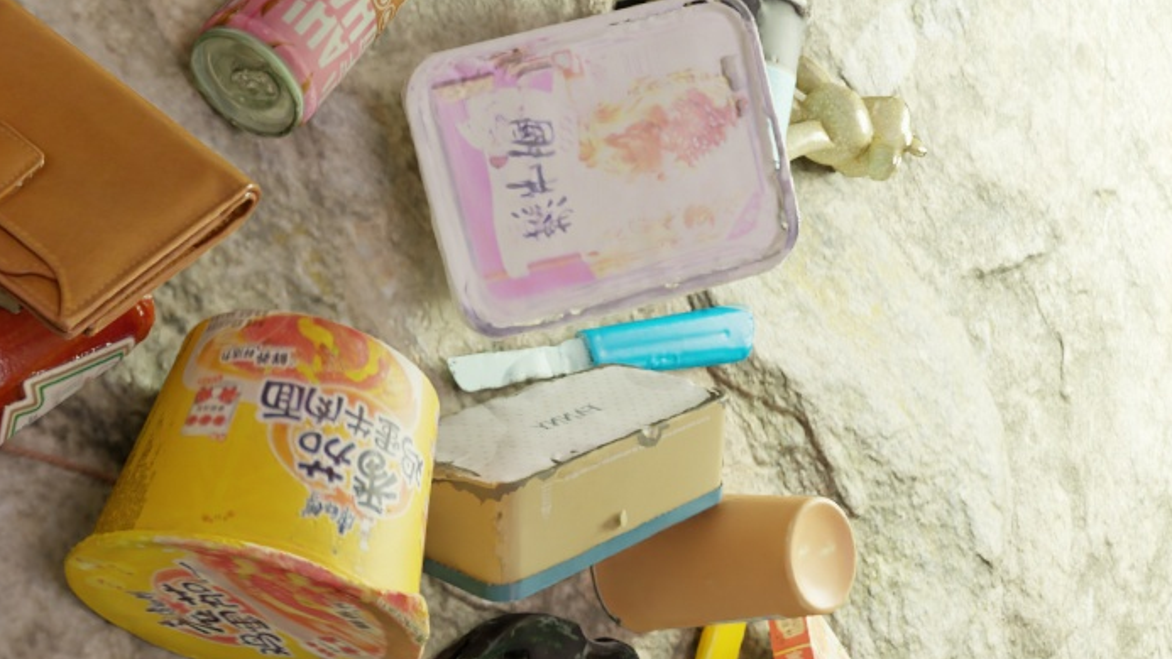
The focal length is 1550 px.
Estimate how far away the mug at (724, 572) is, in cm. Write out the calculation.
Edge pixels: (591, 571), (855, 544)
True size across the view ≈ 13.7 cm
Size in pixels = √((855 − 591)² + (571 − 544)²) = 265 px
Distance = focal length × true size ÷ size in pixels = 1550 × 13.7 ÷ 265 = 80.1 cm
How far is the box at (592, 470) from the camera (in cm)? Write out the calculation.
Edge pixels: (426, 524), (724, 425)
True size across the view ≈ 14.9 cm
Size in pixels = √((724 − 426)² + (524 − 425)²) = 314 px
Distance = focal length × true size ÷ size in pixels = 1550 × 14.9 ÷ 314 = 73.6 cm
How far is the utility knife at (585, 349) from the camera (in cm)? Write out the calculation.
Edge pixels: (447, 370), (755, 331)
True size across the view ≈ 16.6 cm
Size in pixels = √((755 − 447)² + (370 − 331)²) = 310 px
Distance = focal length × true size ÷ size in pixels = 1550 × 16.6 ÷ 310 = 83.0 cm
